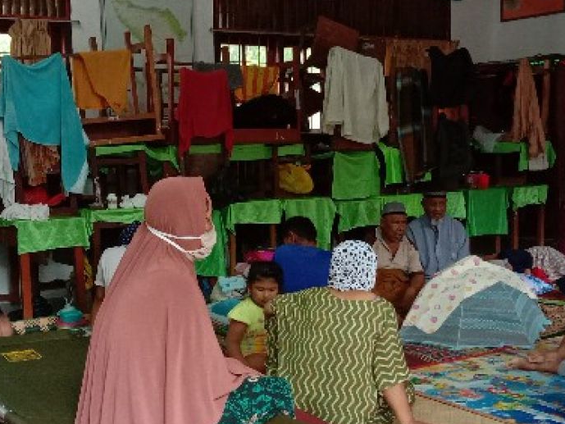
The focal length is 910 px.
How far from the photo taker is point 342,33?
8.41m

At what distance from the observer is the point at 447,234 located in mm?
6917

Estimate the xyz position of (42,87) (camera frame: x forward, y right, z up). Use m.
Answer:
(6.60, -1.75, 0.91)

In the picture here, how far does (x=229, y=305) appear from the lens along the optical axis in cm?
592

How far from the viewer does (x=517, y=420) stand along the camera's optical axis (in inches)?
166

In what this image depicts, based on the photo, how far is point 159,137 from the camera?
717 cm

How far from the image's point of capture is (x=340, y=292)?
151 inches

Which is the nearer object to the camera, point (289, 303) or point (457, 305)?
point (289, 303)

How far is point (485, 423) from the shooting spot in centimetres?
416

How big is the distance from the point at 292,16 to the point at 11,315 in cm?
417

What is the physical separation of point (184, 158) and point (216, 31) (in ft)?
5.92

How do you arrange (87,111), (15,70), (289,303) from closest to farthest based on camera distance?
1. (289,303)
2. (15,70)
3. (87,111)

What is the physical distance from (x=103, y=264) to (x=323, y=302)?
2.11 meters

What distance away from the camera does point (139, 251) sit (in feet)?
9.84

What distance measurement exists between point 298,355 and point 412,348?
6.23 feet

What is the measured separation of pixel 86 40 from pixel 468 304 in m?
4.28

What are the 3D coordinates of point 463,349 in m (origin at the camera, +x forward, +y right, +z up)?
(5.62, 1.12, -0.85)

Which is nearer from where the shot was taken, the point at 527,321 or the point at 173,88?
the point at 527,321

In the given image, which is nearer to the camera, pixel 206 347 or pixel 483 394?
pixel 206 347

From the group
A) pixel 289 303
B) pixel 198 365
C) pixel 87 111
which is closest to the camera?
pixel 198 365

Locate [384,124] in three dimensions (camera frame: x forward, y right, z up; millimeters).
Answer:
(8312, 926, 800)

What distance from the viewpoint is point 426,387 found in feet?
15.7

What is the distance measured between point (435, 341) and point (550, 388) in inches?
43.3
